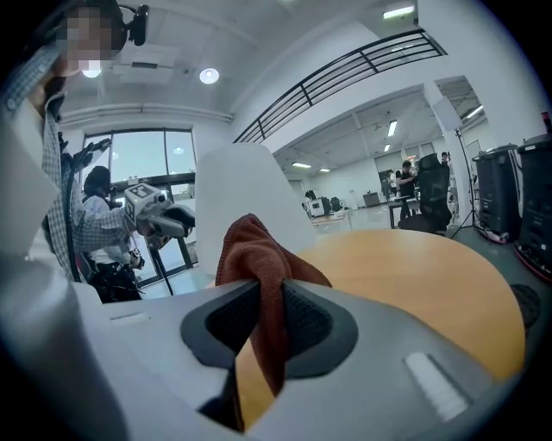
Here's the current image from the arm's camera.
**Question:** what depth is point x=323, y=177 at
(Unit: metres) Number only.
**Answer:** 5.93

**Question:** What is the distance between the camera and point x=288, y=133, in metres? Number only.
**Answer:** 2.56

**Question:** How far into the scene is point x=315, y=139, counting from the camera, in metres? Number only.
**Answer:** 2.93

**Question:** farther from camera: point x=184, y=285 than point x=183, y=130?
**Answer:** no

**Question:** how far away is point x=288, y=133 from point x=184, y=285
(Unit: metres) Number only.
**Answer:** 3.85

**Question:** Estimate the camera's range to point x=259, y=108. (Unit: metres) Number only.
**Answer:** 3.07

**Question:** Where along the depth axis is point x=190, y=222, counting from the camera, in metres? Number only.
**Answer:** 0.28

